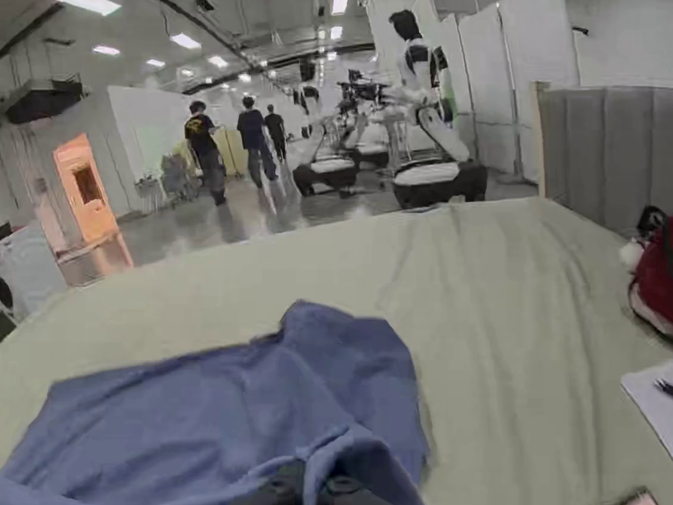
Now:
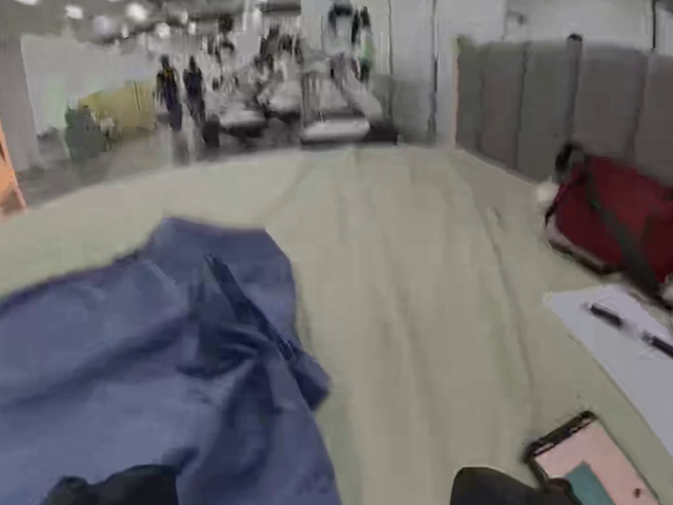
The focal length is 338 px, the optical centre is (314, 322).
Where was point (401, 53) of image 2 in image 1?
[480, 89]
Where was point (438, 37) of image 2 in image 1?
[512, 70]
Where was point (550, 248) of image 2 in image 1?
[632, 318]
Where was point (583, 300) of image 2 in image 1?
[655, 378]
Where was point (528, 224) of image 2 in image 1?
[613, 289]
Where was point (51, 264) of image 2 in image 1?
[183, 332]
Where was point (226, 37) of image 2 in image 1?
[309, 85]
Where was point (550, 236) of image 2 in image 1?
[632, 305]
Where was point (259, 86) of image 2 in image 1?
[346, 130]
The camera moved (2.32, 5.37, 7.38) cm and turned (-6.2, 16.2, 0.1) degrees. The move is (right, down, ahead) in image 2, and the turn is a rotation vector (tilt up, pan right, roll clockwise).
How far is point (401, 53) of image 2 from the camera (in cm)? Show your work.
Same point in image 1: (480, 89)
Lens distortion: too large to triangulate
Depth: about 285.2 cm
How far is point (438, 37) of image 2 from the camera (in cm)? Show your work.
Same point in image 1: (512, 70)
Lens distortion: too large to triangulate
Depth: about 219.3 cm
